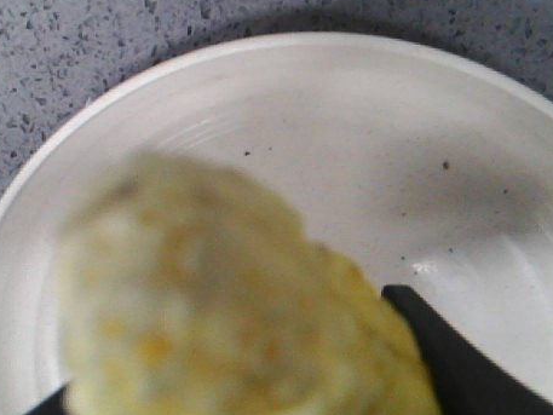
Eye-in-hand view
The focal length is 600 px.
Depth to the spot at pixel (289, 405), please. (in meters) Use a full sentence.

The camera is separated from the spot at pixel (289, 405) by 0.069 m.

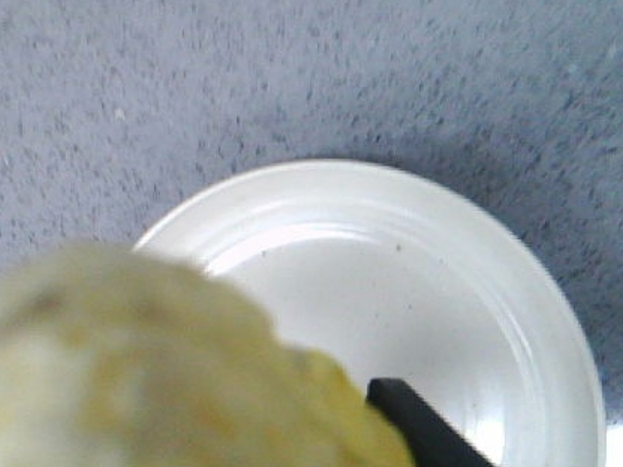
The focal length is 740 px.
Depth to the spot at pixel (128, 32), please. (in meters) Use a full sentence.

The camera is separated from the spot at pixel (128, 32) by 0.345 m.

